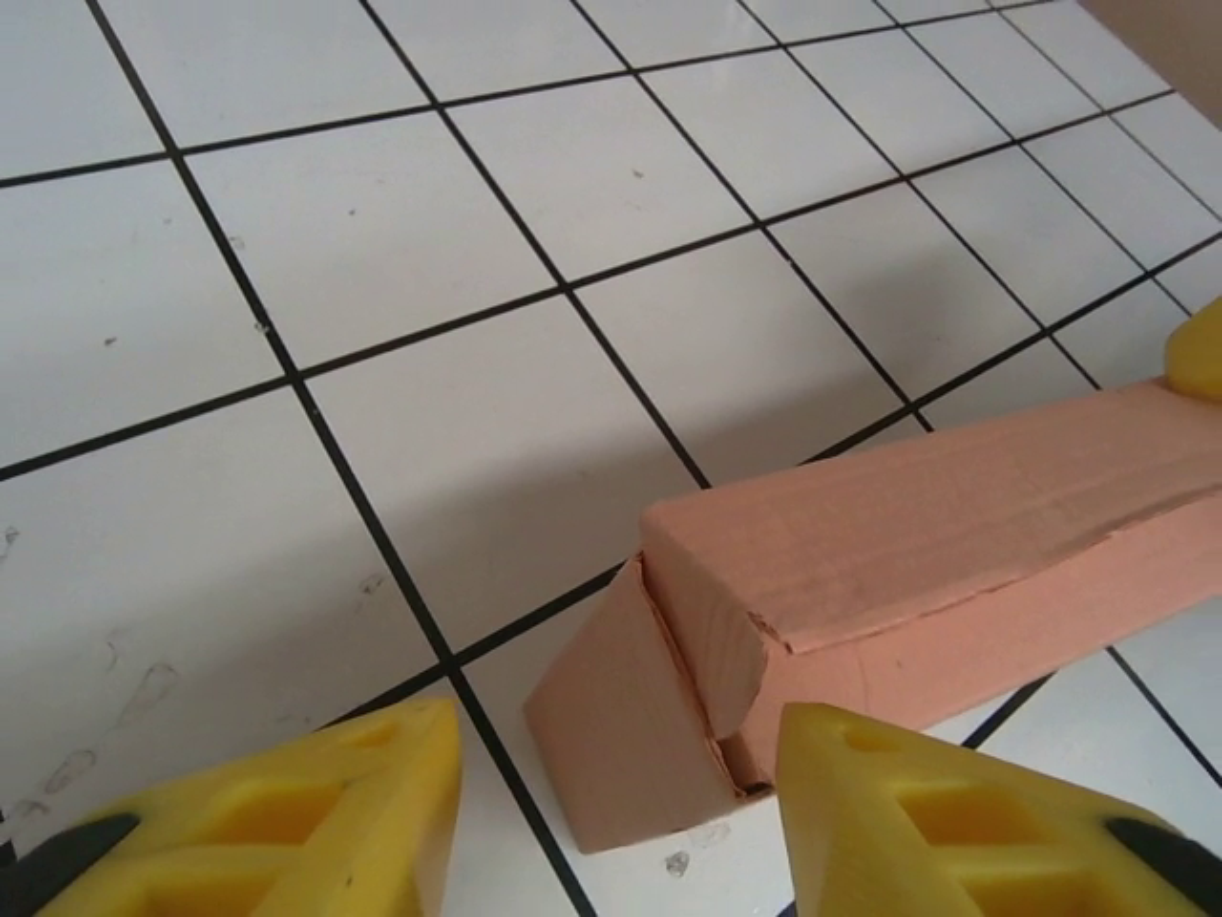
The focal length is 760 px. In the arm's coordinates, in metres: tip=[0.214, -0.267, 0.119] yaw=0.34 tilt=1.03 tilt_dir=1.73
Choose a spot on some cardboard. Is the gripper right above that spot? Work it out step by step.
Cardboard: pixel (905, 581)
Spot straight below the gripper: (486, 823)
Offset right in the image ≈ 0.041 m
Offset up in the image ≈ 0.023 m
Image right, in the arm's axes = (cos(yaw), sin(yaw)) = (cos(0.34), sin(0.34)) = (0.943, 0.333)
Image up, in the arm's axes = (-sin(yaw), cos(yaw)) = (-0.333, 0.943)
Move = offset right * image right + offset up * image up = 0.041 * (0.943, 0.333) + 0.023 * (-0.333, 0.943) = (0.031, 0.035) m
New position = tip + move = (0.214, -0.267) + (0.031, 0.035) = (0.245, -0.232) m
Length of the move = sqrt(0.031^2 + 0.035^2) = 0.047 m
Lined up (within 0.02 m)? 0.047 >= 0.02, so no
